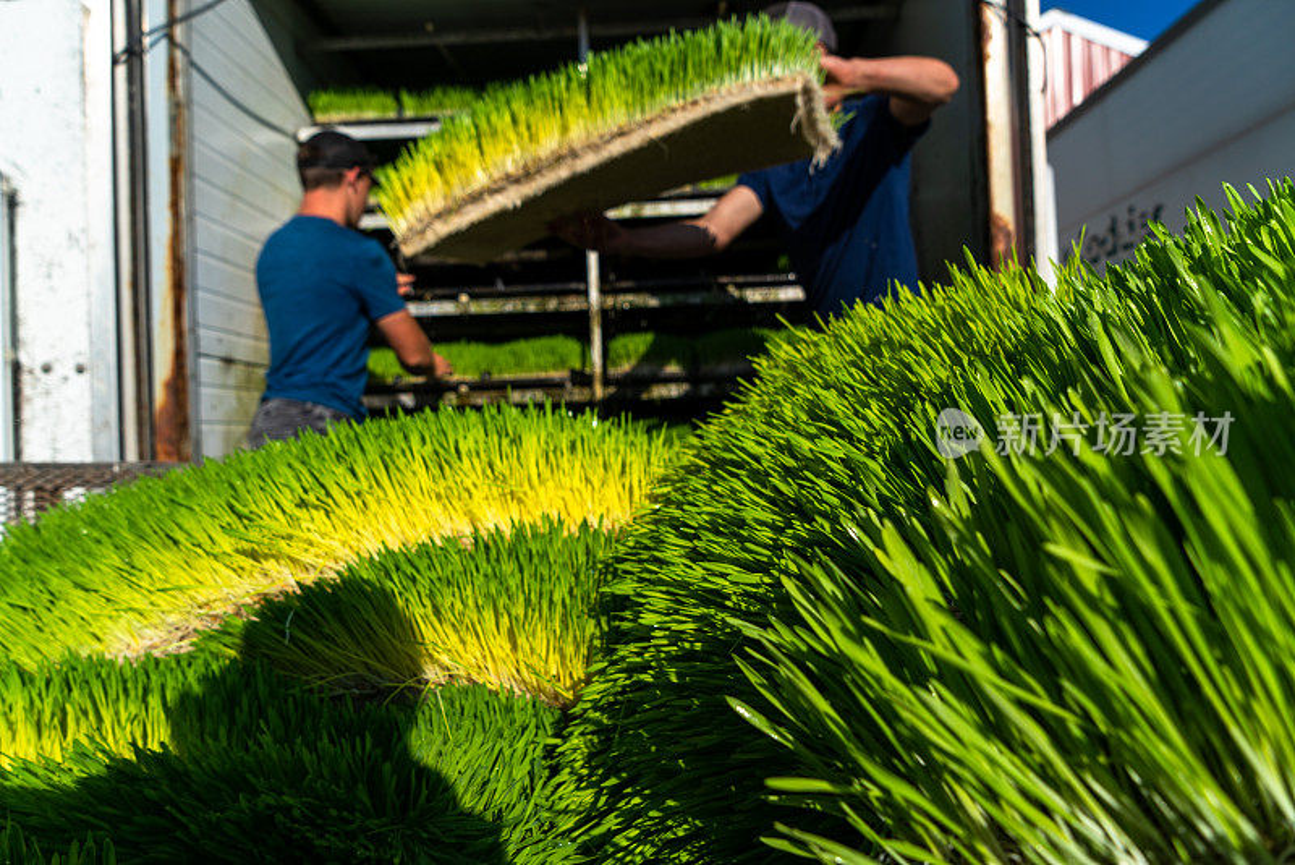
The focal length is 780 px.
distance the surface at x=1132, y=564 to the surface at x=1210, y=481 = 0.2 ft.
the surface at x=1210, y=481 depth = 1.6 ft.
the man wearing baseball cap at x=329, y=298 to the surface at x=20, y=417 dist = 3.4 ft.
camera proximity the surface at x=284, y=491 vs the surface at x=20, y=417 = The surface at x=284, y=491.
